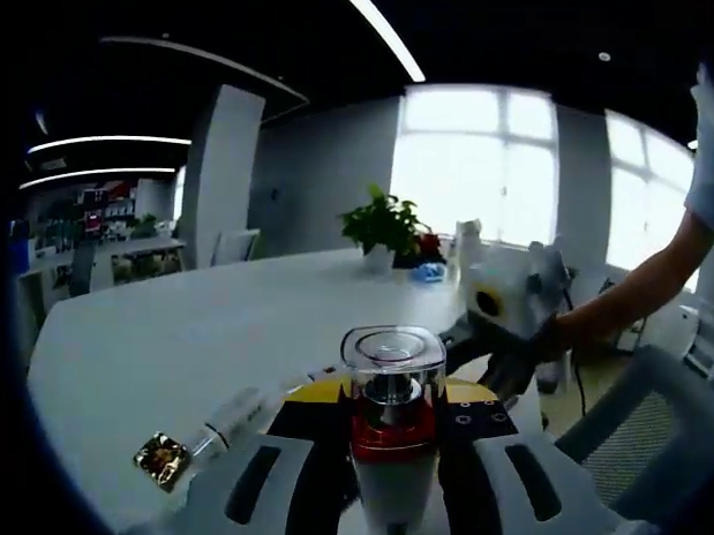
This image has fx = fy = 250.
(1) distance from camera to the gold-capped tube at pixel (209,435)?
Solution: Somewhere near 16.3 cm.
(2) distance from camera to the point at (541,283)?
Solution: Somewhere near 13.9 cm.
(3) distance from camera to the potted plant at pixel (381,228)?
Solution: Somewhere near 100.7 cm.
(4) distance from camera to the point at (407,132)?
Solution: Somewhere near 226.0 cm.
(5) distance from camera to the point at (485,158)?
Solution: Somewhere near 194.6 cm.
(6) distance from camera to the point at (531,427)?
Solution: Somewhere near 19.7 cm.
